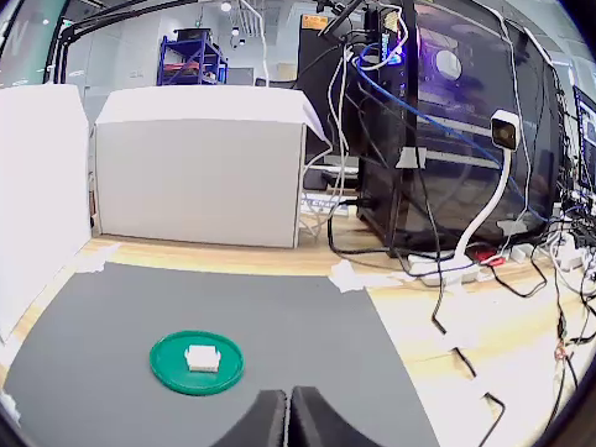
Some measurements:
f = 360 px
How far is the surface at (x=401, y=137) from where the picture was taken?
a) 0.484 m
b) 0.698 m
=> a
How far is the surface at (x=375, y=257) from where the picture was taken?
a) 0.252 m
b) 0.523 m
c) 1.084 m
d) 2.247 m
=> b
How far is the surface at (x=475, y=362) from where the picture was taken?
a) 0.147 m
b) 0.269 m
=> b
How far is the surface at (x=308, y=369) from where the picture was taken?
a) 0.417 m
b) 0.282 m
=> b
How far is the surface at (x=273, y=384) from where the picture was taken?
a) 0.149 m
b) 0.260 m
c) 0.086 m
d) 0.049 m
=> b
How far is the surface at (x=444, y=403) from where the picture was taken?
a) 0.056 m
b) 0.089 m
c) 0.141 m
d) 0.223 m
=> d
